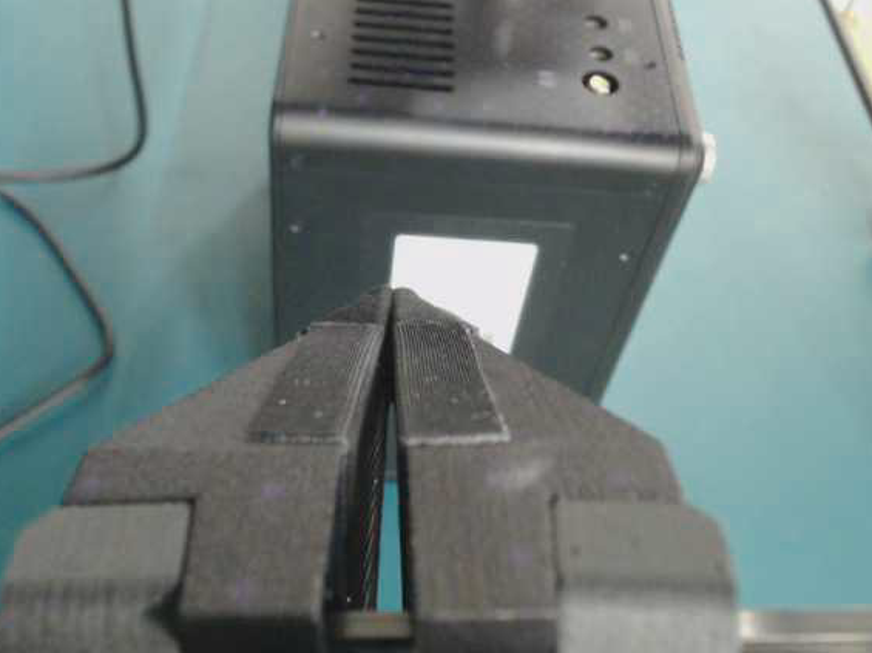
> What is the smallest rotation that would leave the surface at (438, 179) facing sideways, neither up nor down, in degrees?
3
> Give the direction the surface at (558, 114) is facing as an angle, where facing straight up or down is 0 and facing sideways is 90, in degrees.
4
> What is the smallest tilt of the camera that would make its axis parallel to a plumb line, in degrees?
36
